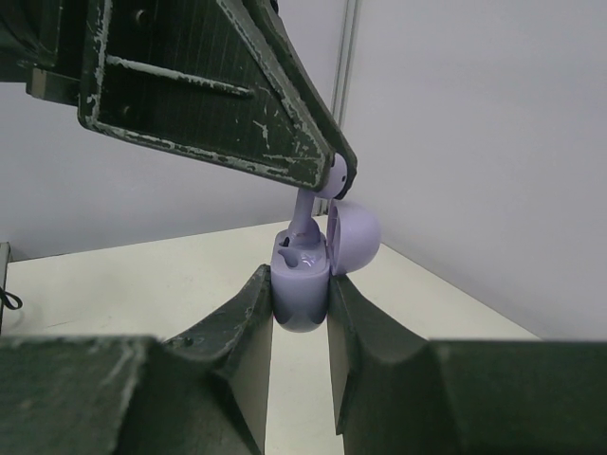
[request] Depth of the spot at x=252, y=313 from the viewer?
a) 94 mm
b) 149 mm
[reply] a
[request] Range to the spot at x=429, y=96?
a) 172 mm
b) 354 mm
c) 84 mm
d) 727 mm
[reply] d
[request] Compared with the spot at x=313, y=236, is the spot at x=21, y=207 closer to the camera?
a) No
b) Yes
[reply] a
